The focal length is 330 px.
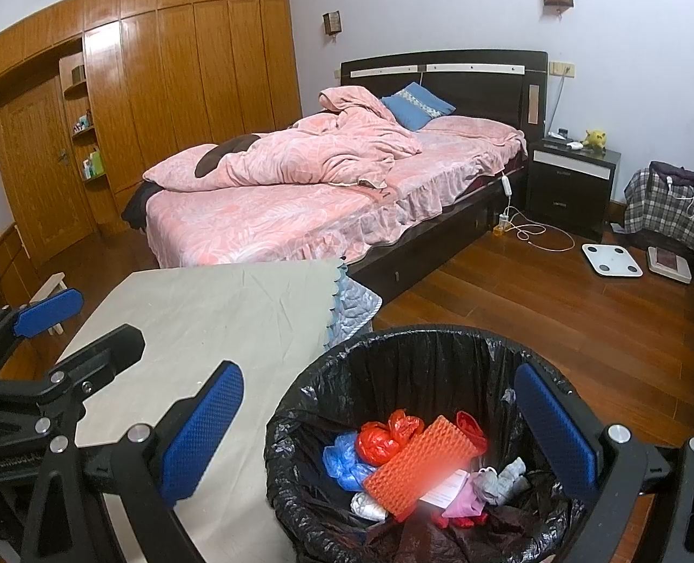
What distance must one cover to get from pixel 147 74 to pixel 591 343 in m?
3.742

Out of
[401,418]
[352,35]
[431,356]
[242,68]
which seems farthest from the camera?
[242,68]

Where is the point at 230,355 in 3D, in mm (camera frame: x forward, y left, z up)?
(463, 174, -110)

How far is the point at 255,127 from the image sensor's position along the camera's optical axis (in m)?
3.251

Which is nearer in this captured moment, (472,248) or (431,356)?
(431,356)

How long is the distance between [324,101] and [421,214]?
89.0cm

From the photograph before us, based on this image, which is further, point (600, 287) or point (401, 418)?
point (600, 287)

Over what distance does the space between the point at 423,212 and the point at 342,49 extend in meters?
2.400

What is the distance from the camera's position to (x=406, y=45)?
211.7 centimetres

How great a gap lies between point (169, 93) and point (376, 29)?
2.006 meters

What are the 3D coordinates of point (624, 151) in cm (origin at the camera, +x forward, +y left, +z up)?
(130.6, -158.6, 75.6)

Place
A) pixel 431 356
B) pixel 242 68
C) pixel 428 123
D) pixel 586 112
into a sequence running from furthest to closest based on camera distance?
pixel 242 68 > pixel 428 123 > pixel 586 112 > pixel 431 356

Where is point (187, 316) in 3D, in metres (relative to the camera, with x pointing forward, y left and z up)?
(0.559, 0.294, -0.065)

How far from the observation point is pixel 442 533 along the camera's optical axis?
0.264 m

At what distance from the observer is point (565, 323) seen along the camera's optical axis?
103.3 cm

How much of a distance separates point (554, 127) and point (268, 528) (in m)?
2.262

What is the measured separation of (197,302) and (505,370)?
1.767 feet

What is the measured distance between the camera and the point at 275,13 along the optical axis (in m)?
2.710

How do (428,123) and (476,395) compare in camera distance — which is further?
(428,123)

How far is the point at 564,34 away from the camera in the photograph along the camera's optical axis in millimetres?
1223

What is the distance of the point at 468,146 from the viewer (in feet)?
5.016

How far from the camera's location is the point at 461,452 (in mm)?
340

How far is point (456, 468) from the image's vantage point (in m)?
0.337
